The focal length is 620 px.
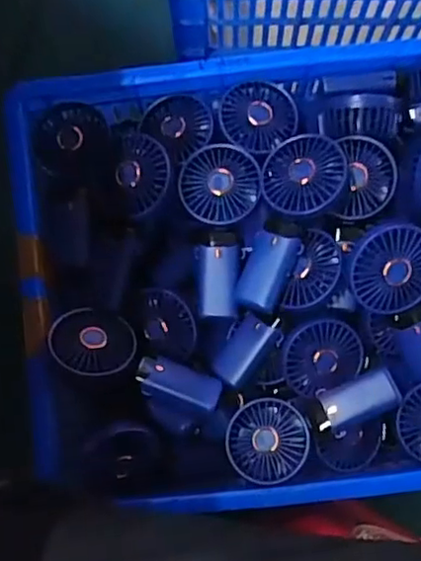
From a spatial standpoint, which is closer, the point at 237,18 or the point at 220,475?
the point at 220,475

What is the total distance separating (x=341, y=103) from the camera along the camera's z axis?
2.276 ft

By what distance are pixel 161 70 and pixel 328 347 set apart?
353mm

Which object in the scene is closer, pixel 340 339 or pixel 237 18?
pixel 340 339

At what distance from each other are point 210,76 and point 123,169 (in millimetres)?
145

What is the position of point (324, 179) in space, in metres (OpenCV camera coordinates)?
(0.114, -0.100, 0.633)

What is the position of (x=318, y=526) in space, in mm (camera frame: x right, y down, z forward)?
(119, 271, 660)

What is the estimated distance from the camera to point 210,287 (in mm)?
657

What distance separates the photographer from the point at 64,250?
0.701 meters

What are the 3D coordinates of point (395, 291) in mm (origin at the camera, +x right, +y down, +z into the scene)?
(180, 11, 601)

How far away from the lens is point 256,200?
674 mm

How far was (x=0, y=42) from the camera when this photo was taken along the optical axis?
1.161m

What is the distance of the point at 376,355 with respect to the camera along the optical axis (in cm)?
66.4

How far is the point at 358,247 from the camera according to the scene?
587 millimetres

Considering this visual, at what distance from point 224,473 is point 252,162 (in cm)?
34.0

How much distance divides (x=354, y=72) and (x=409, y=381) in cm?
35.5

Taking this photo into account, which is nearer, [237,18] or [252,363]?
[252,363]

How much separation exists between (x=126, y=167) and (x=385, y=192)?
0.282 m

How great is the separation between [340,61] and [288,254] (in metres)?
0.254

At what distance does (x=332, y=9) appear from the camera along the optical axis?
0.791 meters

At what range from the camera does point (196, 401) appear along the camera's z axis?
62.9 cm
